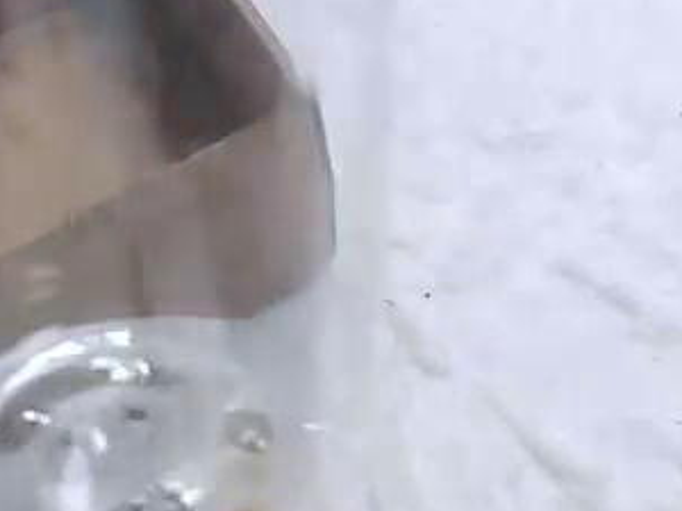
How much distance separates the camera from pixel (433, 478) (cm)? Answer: I'd estimate 21.0 centimeters.
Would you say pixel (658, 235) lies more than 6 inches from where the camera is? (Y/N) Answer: Y
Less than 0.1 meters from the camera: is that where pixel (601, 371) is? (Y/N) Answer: N
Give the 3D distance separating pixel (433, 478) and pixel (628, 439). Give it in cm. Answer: Somewhere around 4.0 centimeters.
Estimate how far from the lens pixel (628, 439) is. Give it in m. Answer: Roughly 0.211 meters from the viewpoint.
